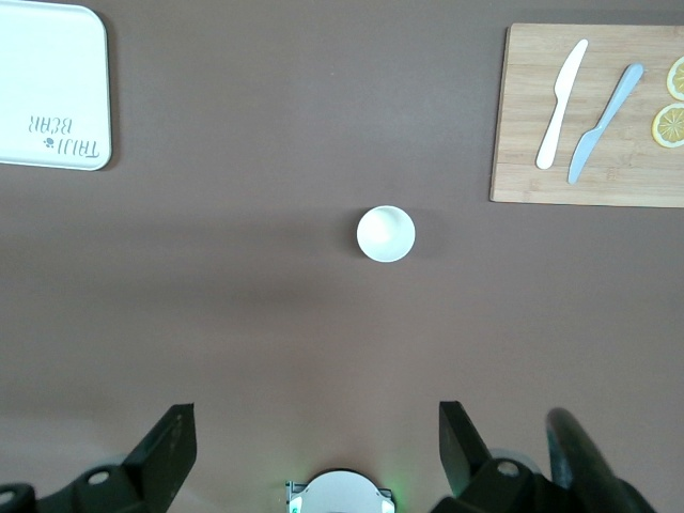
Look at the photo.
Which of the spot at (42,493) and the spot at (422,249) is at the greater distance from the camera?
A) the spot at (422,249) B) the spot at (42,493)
B
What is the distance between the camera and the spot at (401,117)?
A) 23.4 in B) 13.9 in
A
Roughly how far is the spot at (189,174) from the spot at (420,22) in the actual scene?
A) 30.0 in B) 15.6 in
B
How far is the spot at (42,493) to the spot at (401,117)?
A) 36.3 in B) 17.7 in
A
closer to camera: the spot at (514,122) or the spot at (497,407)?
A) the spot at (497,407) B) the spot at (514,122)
B
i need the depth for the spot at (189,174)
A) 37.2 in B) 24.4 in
B
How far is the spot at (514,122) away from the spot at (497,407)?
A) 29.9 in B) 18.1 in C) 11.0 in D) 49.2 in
B
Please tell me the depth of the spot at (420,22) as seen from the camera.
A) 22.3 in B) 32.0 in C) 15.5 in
A
